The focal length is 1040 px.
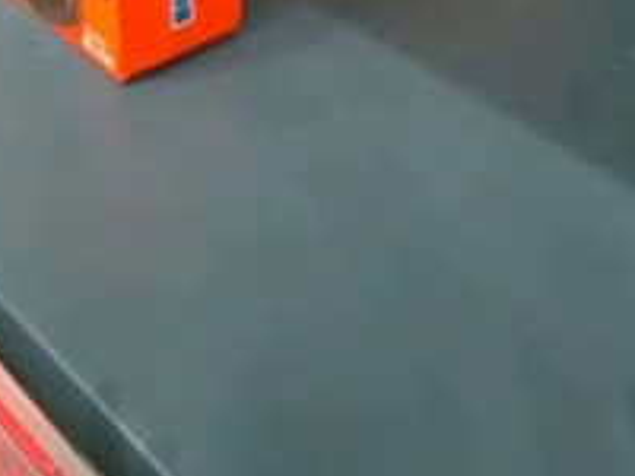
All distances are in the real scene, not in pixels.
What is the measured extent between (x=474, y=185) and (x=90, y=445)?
0.11 m

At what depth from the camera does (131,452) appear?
198 millimetres

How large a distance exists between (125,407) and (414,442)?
56mm

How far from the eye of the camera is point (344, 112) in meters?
0.27

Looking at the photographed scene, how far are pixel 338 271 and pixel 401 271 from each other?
0.046 ft

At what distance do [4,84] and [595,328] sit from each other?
0.15 meters

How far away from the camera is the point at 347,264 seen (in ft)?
0.77

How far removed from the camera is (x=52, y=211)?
0.23m

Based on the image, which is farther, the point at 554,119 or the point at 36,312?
the point at 554,119

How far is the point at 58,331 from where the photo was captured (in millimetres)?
214

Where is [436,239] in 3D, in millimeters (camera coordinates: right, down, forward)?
(26, 0, 242)

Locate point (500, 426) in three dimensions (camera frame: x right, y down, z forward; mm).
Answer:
(34, 36, 211)

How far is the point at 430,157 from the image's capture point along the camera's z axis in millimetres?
260

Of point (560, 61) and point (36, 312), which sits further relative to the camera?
point (560, 61)

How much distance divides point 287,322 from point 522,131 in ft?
0.29

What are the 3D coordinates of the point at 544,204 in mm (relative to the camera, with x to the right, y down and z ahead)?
(52, -8, 252)

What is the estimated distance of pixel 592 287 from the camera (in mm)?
237

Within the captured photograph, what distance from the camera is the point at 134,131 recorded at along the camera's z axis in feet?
0.84

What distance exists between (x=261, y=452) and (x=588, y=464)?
61mm

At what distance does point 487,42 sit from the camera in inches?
11.58
